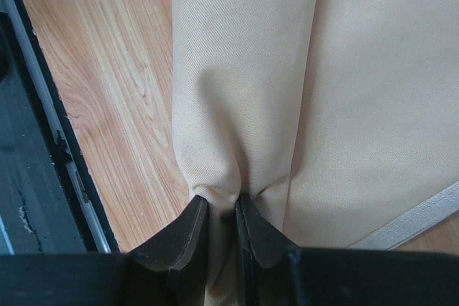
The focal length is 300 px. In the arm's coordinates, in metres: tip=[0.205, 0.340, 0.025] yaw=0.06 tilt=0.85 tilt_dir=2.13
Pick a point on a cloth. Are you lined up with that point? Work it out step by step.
Cloth: at (348, 99)
Going straight down, the gripper lands at: (234, 193)
Error right in the image: about 0.055 m
Error up in the image: about 0.049 m
Image right, in the arm's axes = (cos(yaw), sin(yaw)) = (cos(0.06), sin(0.06)) = (0.998, 0.060)
Image up, in the arm's axes = (-sin(yaw), cos(yaw)) = (-0.060, 0.998)
Move = error right * image right + error up * image up = 0.055 * (0.998, 0.060) + 0.049 * (-0.060, 0.998) = (0.052, 0.052) m
New position = tip + move = (0.205, 0.340) + (0.052, 0.052) = (0.257, 0.392) m
Distance to move = sqrt(0.052^2 + 0.052^2) = 0.074 m
Lined up (within 0.02 m)? 0.074 >= 0.02, so no
